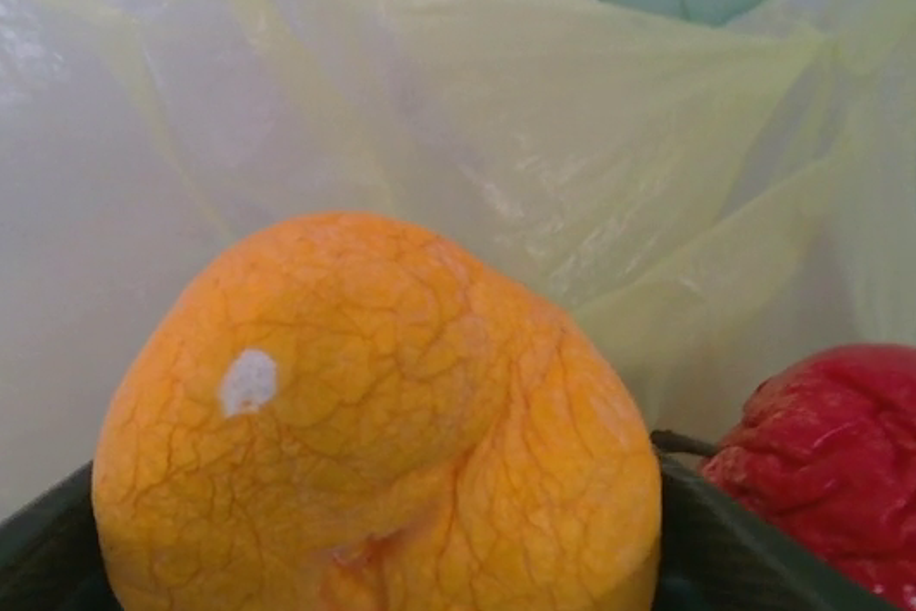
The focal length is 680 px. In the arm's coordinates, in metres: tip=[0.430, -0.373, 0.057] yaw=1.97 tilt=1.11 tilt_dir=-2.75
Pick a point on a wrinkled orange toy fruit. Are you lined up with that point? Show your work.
Wrinkled orange toy fruit: pixel (382, 439)
Going straight down, the gripper lands at: (380, 484)
Gap right in the image ≈ 0.000 m
Gap up in the image ≈ -0.003 m
Image right, in the arm's axes = (cos(yaw), sin(yaw)) = (cos(1.97), sin(1.97)) = (-0.389, 0.921)
Image up, in the arm's axes = (-sin(yaw), cos(yaw)) = (-0.921, -0.389)
Move = gap right × image right + gap up × image up = 0.000 × (-0.389, 0.921) + (-0.003) × (-0.921, -0.389) = (0.003, 0.001) m
New position = tip + move = (0.430, -0.373) + (0.003, 0.001) = (0.433, -0.372) m
Length of the move = √(0.003² + 0.001²) = 0.003 m
Lined up (within 0.02 m)? 0.003 < 0.02, so yes
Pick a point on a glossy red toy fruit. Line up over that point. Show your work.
Glossy red toy fruit: pixel (839, 465)
Going straight down, the gripper lands at: (380, 484)
Gap right in the image ≈ 0.068 m
Gap up in the image ≈ 0.003 m
Image right, in the arm's axes = (cos(yaw), sin(yaw)) = (cos(1.97), sin(1.97)) = (-0.389, 0.921)
Image up, in the arm's axes = (-sin(yaw), cos(yaw)) = (-0.921, -0.389)
Move = gap right × image right + gap up × image up = 0.068 × (-0.389, 0.921) + 0.003 × (-0.921, -0.389) = (-0.029, 0.061) m
New position = tip + move = (0.430, -0.373) + (-0.029, 0.061) = (0.401, -0.312) m
Length of the move = √((-0.029)² + 0.061²) = 0.068 m
Already lined up (within 0.02 m)? 0.068 ≥ 0.02, so no
